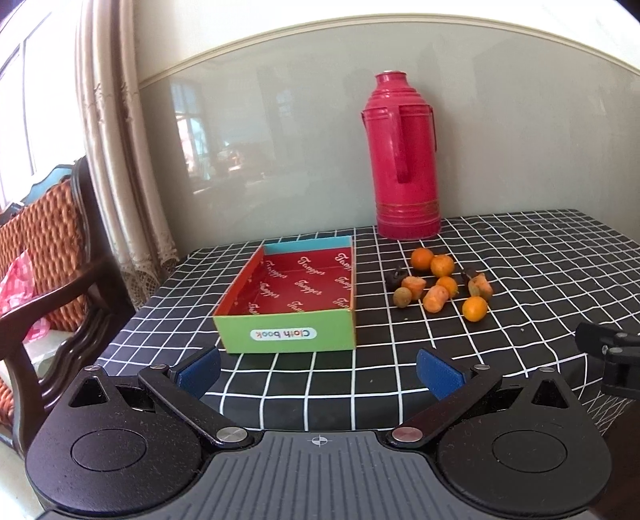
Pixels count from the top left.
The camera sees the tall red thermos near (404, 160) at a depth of 20.4 in.
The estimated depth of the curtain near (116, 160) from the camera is 23.1 in.
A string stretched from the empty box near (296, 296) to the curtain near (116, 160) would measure 23.0 in.
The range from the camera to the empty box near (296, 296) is 18.4 in.
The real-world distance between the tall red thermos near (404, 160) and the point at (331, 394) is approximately 17.2 in.
